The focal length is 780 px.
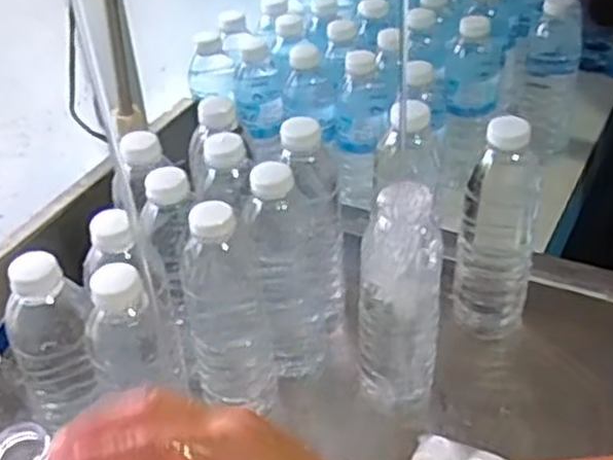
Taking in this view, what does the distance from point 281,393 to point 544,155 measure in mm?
498

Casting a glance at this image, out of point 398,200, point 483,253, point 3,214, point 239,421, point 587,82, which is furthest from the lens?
point 587,82

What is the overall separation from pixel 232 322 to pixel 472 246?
8.86 inches

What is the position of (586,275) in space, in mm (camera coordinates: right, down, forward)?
(267, 43, 760)

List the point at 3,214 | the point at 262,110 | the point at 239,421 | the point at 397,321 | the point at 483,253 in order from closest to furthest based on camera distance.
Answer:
1. the point at 239,421
2. the point at 397,321
3. the point at 483,253
4. the point at 3,214
5. the point at 262,110

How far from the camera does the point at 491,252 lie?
2.237 ft

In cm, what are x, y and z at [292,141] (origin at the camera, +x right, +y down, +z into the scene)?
(-1.1, -7.0, 62.0)

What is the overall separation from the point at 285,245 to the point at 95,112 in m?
0.33

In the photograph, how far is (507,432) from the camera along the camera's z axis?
646mm

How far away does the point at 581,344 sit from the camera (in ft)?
2.33

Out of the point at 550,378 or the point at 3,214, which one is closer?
the point at 550,378

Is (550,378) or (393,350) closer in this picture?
(393,350)

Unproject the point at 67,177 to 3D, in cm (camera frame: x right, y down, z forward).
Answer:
(-26.8, -5.9, 86.5)

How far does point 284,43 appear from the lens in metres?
0.92

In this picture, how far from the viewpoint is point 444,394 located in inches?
25.91

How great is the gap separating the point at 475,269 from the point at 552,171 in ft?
1.15

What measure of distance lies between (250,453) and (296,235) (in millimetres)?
297

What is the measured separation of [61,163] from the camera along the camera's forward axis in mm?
856

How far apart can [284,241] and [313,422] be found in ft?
0.50

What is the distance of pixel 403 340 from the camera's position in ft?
1.99

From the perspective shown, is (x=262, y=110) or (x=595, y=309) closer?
(x=595, y=309)

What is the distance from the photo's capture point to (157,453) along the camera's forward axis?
0.34 meters

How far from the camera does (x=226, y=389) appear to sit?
61.3cm
